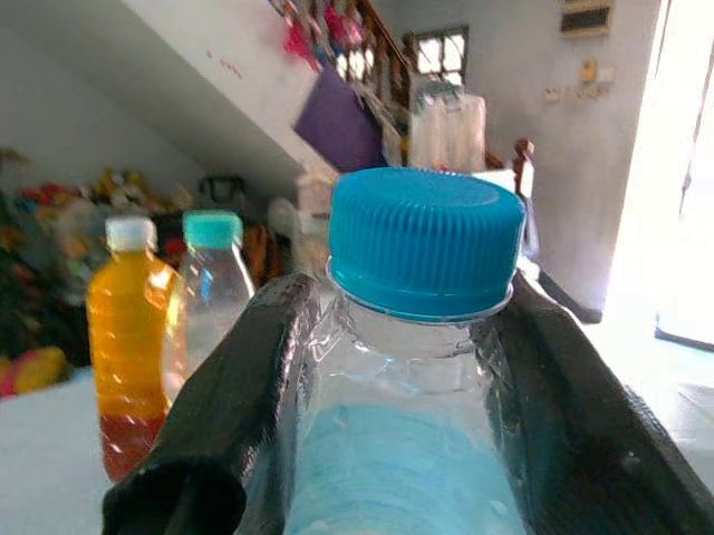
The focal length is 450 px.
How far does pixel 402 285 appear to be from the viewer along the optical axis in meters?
0.07

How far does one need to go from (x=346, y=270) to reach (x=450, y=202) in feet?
0.06

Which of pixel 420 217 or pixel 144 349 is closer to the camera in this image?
pixel 420 217

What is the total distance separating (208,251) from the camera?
0.826 ft

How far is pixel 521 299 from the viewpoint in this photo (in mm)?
76

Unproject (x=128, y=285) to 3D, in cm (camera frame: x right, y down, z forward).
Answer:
(-14.7, 1.6, 29.5)

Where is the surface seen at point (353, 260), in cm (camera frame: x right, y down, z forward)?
(0.0, 0.0, 7.0)

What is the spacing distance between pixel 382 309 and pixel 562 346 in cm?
2.7

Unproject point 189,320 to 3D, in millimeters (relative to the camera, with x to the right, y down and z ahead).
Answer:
(-93, 34, 255)

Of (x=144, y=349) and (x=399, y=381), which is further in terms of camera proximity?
(x=144, y=349)

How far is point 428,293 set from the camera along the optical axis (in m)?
0.07

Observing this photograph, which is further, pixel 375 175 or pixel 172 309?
pixel 172 309

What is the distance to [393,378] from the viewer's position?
0.08 m

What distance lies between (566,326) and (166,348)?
24.3cm

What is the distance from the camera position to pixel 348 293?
0.239 feet

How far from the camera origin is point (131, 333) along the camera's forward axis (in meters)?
0.30

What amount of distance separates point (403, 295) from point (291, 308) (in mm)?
22

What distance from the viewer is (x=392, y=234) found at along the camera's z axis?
2.54 inches

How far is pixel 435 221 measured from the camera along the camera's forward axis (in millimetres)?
63

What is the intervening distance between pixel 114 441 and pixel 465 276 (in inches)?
13.51
